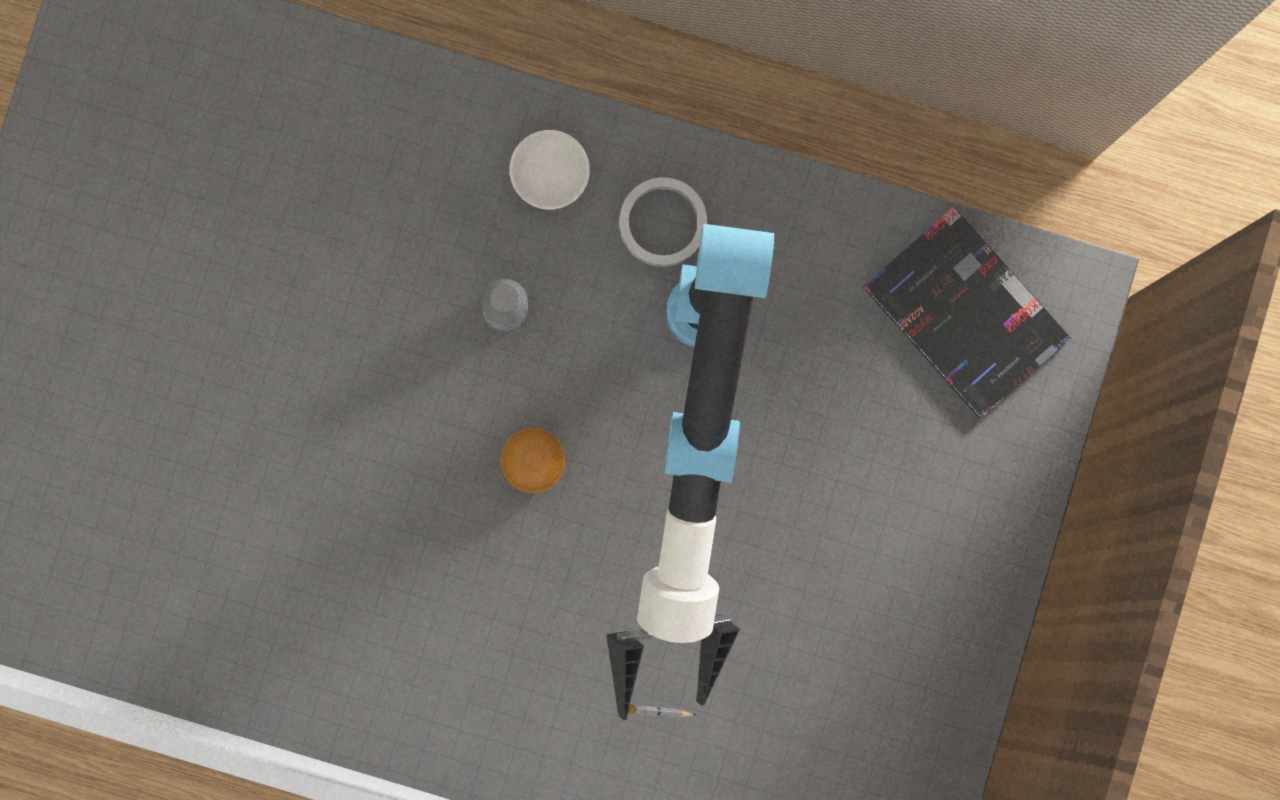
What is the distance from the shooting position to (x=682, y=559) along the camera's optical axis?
3.381m

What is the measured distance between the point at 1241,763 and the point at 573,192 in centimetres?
133.1

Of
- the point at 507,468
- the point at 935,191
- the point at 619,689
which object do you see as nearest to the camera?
the point at 619,689

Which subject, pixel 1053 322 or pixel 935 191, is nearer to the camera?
pixel 1053 322

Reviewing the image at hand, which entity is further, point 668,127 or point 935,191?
point 935,191

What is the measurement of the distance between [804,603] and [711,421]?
0.566 meters

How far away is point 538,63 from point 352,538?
101.0 cm

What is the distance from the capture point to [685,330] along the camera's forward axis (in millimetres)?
3798

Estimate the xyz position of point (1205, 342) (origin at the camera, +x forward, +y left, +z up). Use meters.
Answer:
(3.566, -0.578, 0.059)

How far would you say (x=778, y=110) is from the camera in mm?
4607

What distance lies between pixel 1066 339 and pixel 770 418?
336 millimetres

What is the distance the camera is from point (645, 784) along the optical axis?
379.6 centimetres

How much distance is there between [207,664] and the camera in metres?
3.790

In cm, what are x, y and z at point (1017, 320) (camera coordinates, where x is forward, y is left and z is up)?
(382.7, -41.4, 8.7)

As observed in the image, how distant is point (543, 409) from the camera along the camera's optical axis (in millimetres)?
3822

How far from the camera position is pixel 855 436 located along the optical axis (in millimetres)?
3831

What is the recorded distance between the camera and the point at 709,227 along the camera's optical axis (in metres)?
3.160
